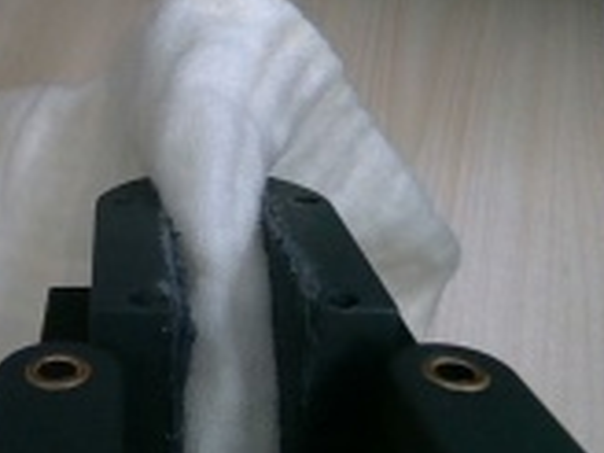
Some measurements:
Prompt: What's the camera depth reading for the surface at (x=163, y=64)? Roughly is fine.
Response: 12 centimeters

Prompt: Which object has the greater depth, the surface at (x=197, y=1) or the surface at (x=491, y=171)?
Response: The surface at (x=491, y=171)

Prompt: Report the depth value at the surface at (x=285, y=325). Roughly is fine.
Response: 9 centimeters

